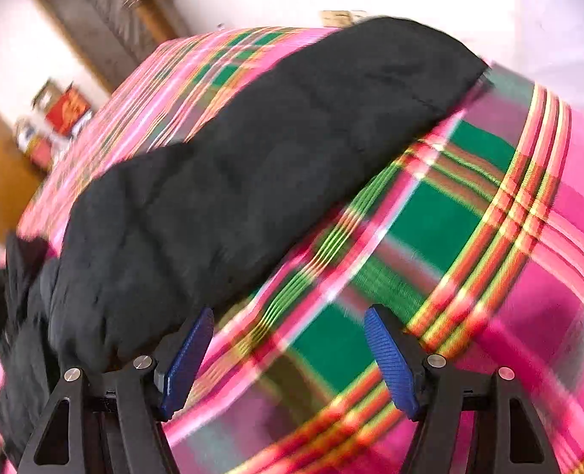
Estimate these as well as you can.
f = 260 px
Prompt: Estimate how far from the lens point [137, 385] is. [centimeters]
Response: 5.9 centimeters

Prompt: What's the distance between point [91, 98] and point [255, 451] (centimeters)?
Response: 284.1 centimeters

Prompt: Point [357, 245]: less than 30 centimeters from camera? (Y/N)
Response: Y

